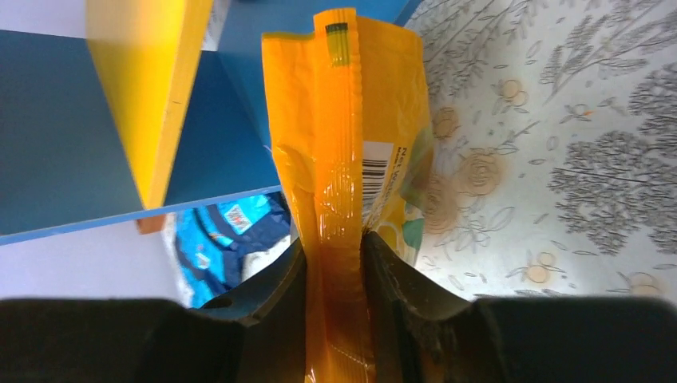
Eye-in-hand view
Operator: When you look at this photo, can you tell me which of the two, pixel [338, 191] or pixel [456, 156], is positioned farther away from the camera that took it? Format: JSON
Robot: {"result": "pixel [456, 156]"}
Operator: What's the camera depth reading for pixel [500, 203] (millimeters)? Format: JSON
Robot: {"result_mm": 206}
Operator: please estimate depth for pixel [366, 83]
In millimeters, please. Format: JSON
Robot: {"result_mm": 114}
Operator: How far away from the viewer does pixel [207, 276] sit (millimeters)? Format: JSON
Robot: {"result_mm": 512}
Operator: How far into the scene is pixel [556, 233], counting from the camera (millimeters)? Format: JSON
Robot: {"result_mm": 186}
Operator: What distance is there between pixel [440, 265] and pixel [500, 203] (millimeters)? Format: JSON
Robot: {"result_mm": 65}
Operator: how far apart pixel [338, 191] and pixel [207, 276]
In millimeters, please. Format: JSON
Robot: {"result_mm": 463}
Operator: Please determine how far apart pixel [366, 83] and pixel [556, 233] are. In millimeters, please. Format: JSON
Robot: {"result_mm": 142}
